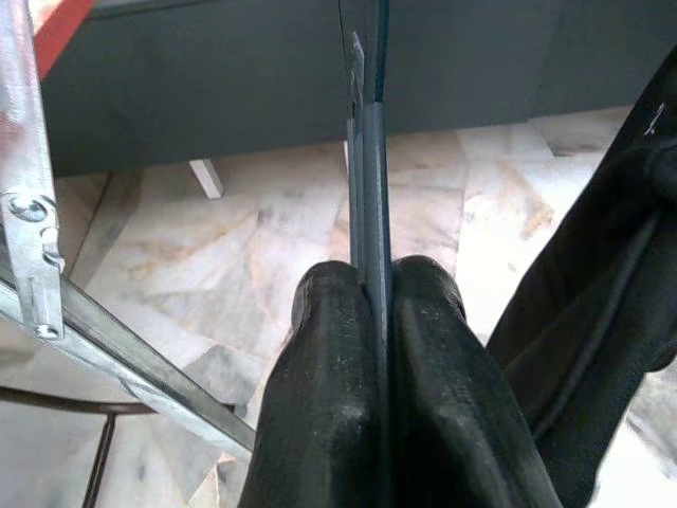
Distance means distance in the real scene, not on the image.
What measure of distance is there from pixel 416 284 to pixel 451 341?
0.053 feet

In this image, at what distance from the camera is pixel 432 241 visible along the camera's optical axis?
3.414 ft

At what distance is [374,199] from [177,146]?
3.196 ft

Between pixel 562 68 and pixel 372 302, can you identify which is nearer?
pixel 372 302

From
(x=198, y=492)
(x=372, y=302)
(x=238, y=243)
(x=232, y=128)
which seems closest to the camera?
(x=372, y=302)

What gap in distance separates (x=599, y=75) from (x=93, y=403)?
1147 mm

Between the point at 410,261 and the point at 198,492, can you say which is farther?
the point at 198,492

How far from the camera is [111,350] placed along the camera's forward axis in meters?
0.224

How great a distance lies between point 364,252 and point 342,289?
0.044 ft

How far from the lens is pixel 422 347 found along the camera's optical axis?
0.214 ft

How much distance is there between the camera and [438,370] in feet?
0.201

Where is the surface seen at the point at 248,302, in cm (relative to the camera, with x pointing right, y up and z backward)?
(-22.7, -10.6, -102.1)

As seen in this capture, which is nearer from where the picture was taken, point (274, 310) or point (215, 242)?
point (274, 310)

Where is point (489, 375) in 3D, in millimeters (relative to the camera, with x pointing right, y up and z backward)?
(21, -17, -62)

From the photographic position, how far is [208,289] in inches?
41.62

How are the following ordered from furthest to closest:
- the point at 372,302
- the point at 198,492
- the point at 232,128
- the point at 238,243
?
the point at 238,243, the point at 232,128, the point at 198,492, the point at 372,302

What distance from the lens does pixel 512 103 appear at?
0.907m

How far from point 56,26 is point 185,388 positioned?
0.290 meters

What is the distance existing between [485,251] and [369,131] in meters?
0.964

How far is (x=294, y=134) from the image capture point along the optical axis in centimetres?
94.6

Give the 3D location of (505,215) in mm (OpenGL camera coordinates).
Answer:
(398, 104, -1064)

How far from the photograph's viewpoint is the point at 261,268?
3.517ft

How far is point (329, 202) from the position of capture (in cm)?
115.7
